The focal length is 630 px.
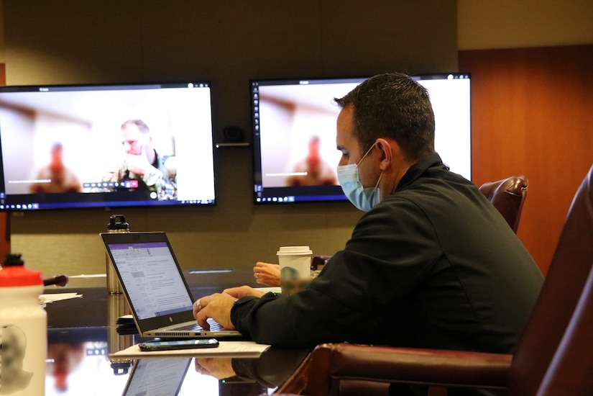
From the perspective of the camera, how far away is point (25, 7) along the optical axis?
469 centimetres

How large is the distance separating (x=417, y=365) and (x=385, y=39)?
3.88 metres

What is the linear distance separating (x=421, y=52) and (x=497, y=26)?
2.27ft

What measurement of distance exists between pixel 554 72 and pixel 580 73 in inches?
7.7

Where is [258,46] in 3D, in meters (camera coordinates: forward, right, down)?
(4.66, -0.28, -1.12)

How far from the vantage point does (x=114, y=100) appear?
4.54 meters

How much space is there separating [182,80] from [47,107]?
3.26 ft

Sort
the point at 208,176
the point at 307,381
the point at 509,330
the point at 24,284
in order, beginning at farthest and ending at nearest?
the point at 208,176, the point at 509,330, the point at 307,381, the point at 24,284

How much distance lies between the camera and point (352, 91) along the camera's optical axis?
1.69m

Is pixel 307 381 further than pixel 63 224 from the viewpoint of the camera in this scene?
No

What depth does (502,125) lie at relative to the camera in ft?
15.9

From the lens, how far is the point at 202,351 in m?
1.28

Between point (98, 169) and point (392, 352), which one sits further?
point (98, 169)

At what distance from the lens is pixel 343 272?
4.25 ft

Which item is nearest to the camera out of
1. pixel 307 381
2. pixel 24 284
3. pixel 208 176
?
pixel 24 284

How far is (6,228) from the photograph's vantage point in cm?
488

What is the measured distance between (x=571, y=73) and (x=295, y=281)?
4023 mm

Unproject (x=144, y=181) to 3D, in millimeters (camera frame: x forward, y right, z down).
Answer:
(4547, -1096, -122)

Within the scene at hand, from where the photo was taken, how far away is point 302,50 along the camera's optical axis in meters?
4.66

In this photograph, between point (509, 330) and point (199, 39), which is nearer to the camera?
point (509, 330)

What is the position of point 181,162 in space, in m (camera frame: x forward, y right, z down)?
(4.53, -0.83, -0.26)

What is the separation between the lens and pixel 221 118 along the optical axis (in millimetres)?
4656

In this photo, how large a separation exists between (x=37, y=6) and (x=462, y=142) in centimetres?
330
